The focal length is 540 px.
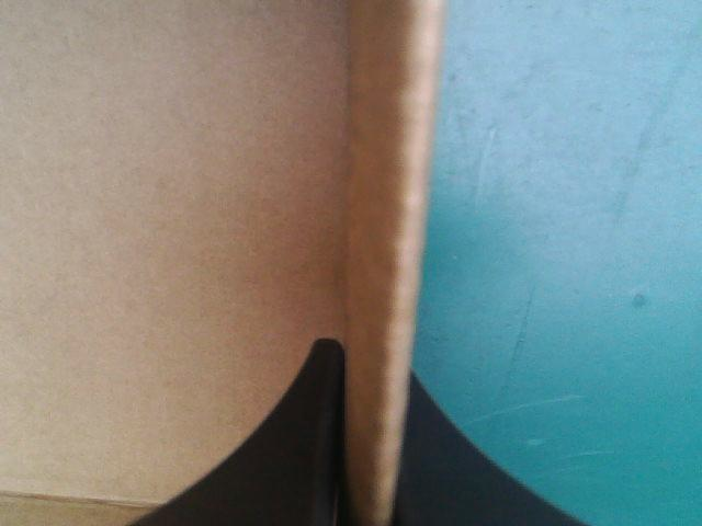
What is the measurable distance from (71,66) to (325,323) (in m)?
0.102

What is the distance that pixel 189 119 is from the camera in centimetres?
15.3

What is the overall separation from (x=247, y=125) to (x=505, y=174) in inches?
2.93

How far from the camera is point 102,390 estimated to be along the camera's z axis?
0.175 metres

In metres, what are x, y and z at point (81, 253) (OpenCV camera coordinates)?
(-0.080, 0.005, 0.164)

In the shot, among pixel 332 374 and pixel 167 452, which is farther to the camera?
pixel 167 452

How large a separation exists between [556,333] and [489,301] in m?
0.023

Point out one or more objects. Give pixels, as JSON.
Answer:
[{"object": "cover", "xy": [386, 219]}, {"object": "wall", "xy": [391, 163]}]

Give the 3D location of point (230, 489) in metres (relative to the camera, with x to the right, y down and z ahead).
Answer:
(-0.014, 0.030, 0.066)

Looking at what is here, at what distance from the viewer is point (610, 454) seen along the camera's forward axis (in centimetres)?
17.7

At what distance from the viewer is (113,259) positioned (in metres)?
0.164

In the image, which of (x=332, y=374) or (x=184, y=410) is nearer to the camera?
(x=332, y=374)

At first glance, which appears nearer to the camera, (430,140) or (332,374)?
(332,374)

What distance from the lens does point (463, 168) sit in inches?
6.11

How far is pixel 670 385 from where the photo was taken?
6.68 inches

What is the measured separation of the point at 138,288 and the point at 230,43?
0.078 metres

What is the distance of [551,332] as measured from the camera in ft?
0.548

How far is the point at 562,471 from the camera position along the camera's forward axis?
0.589 ft
